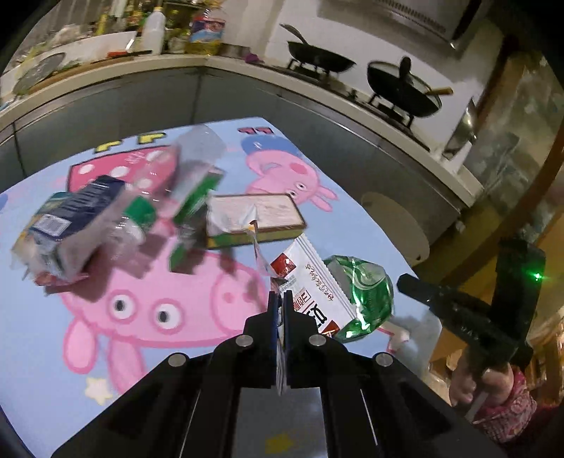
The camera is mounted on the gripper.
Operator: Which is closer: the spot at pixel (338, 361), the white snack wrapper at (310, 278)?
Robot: The spot at pixel (338, 361).
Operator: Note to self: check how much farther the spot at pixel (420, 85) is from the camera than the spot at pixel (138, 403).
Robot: 406 millimeters.
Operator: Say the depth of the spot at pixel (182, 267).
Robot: 203 millimeters.
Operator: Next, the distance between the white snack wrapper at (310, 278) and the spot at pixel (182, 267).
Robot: 135 millimeters.
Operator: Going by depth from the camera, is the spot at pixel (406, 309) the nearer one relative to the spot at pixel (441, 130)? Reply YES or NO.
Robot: YES.
